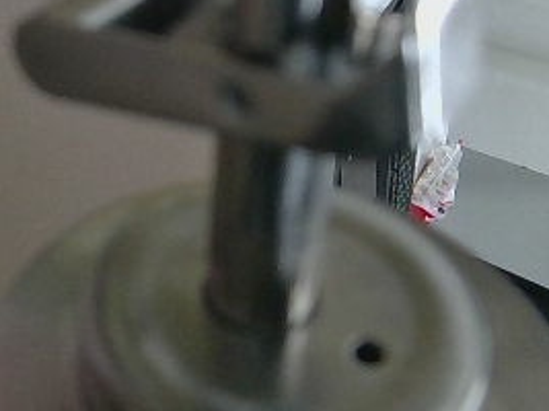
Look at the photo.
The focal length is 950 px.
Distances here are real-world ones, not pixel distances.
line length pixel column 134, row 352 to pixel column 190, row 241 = 25 millimeters.
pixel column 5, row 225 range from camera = 399 millimeters.
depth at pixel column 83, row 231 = 190 millimeters.
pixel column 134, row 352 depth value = 157 millimeters.
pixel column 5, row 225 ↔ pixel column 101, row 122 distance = 71 millimeters.
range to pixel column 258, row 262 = 153 millimeters.
